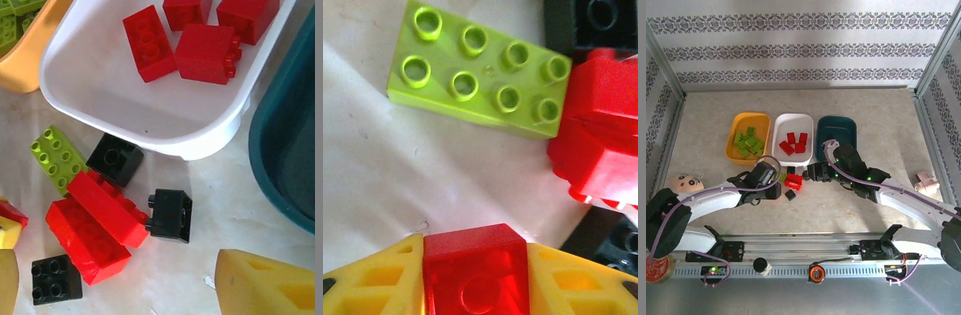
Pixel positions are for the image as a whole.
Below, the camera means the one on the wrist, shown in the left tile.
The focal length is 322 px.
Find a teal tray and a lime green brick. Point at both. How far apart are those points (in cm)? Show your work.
Teal tray: pixel (294, 133), depth: about 21.7 cm
Lime green brick: pixel (58, 158), depth: about 27.3 cm
Gap across the image: about 17.1 cm
Depth gap = 27.3 - 21.7 = 5.6 cm
Total distance = sqrt(gap across the image^2 + depth gap^2) = sqrt(17.1^2 + 5.6^2) = 18.0 cm
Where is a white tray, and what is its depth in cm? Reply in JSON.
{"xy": [123, 101], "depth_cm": 28.7}
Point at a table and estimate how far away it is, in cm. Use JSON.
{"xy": [213, 207], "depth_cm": 22.7}
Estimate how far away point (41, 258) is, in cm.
26.7
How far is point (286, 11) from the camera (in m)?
0.186
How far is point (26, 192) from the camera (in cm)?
29.8
